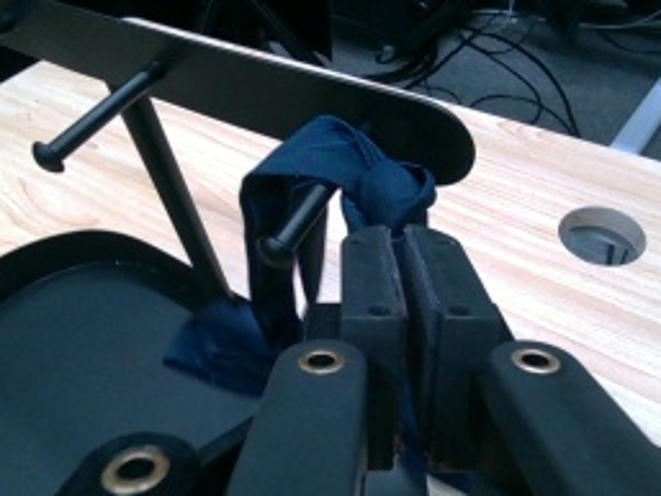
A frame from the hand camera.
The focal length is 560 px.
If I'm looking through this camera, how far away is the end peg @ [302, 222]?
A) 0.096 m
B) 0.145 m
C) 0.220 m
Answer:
A) 0.096 m
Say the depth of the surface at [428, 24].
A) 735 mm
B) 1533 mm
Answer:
B) 1533 mm
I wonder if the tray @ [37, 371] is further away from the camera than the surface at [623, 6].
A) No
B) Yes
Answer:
A) No
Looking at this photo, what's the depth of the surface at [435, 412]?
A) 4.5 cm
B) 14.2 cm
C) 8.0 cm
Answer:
C) 8.0 cm
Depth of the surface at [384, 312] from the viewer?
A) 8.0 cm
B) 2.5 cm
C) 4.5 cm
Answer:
A) 8.0 cm
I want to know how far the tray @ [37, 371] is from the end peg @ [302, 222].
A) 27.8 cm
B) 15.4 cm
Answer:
A) 27.8 cm
